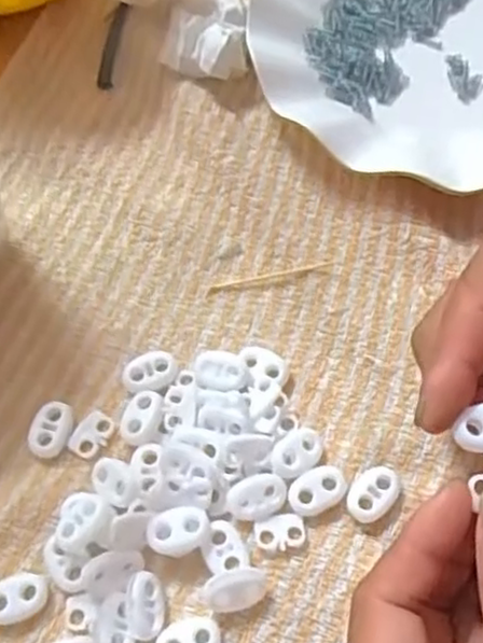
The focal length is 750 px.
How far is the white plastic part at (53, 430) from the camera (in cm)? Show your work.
Endpoints: (50, 401), (50, 460)
Real size ~ 2.3 cm
Apparent size = 460 - 401 = 59 px
Distance = focal length * real size / apparent size = 750 * 2.3 / 59 = 29.2 cm
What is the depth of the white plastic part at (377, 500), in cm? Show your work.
Endpoints: (373, 467), (373, 524)
Real size ~ 2.1 cm
Apparent size = 524 - 467 = 57 px
Distance = focal length * real size / apparent size = 750 * 2.1 / 57 = 27.6 cm
